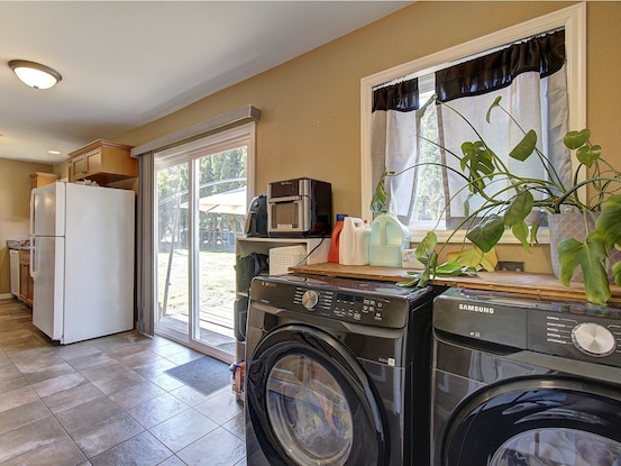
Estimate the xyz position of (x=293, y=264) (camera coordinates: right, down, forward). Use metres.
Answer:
(-0.11, 0.19, 1.87)

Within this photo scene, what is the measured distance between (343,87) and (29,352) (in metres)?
3.76

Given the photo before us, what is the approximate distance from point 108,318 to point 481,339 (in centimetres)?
385

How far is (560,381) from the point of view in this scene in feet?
2.44

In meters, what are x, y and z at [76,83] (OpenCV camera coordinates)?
(-2.12, -1.35, 2.65)

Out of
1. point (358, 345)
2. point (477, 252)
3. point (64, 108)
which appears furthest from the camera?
point (64, 108)

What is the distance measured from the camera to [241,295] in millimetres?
2266

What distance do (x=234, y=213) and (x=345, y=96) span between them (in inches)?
57.9

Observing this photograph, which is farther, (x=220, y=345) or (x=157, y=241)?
(x=157, y=241)

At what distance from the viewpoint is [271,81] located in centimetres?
248

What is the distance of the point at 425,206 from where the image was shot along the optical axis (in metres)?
1.87

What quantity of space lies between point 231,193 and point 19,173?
17.9 ft

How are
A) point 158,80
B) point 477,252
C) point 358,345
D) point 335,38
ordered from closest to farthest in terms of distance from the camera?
point 358,345, point 477,252, point 335,38, point 158,80

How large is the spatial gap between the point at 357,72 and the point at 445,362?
1828mm

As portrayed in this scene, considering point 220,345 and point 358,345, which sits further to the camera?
point 220,345

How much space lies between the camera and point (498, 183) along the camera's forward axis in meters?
1.59

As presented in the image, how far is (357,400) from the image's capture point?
3.32 feet

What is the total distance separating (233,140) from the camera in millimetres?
2815

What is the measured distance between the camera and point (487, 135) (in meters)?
1.65

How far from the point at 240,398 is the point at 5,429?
1.41 m

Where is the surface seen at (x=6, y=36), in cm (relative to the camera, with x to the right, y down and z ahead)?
(-208, -134, 197)

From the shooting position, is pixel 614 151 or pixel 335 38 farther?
pixel 335 38

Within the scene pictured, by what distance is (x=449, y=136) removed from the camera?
1734mm
